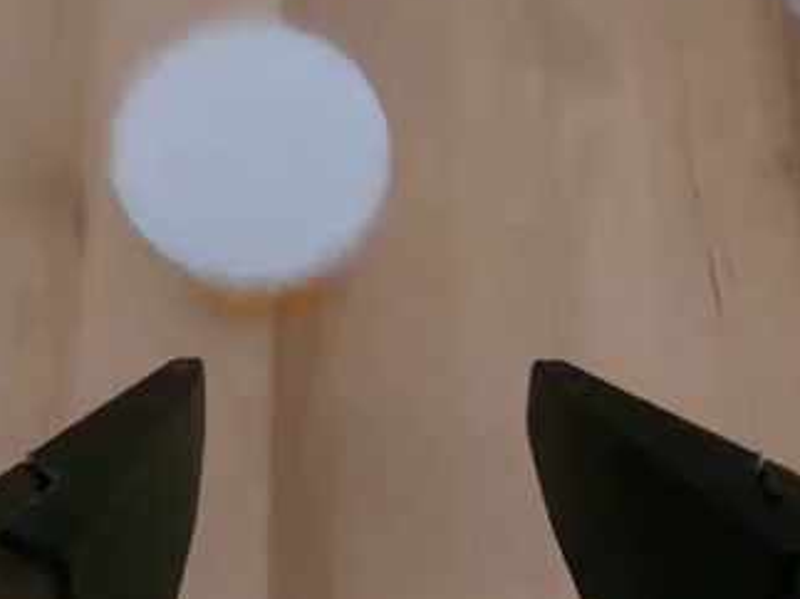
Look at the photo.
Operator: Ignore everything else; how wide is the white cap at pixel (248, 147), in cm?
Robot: about 4.1 cm
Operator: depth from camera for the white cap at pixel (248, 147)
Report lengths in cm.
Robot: about 11.9 cm
